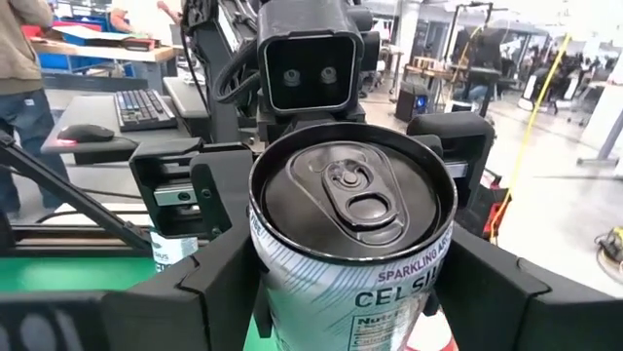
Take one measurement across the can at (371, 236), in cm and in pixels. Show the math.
Actual span ≈ 5.0 cm
Endpoints: (252, 236), (450, 236)
Span in the image = 450 − 252 = 198 px
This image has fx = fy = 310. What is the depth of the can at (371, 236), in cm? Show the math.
Distance from the camera = focal length × actual span ÷ span in the image = 310 × 5.0 ÷ 198 = 7.8 cm
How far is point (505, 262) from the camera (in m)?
0.071
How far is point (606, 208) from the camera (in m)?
2.755
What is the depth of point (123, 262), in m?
0.496
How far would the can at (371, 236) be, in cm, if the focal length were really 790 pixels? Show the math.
Distance from the camera = focal length × actual span ÷ span in the image = 790 × 5.0 ÷ 198 = 19.9 cm
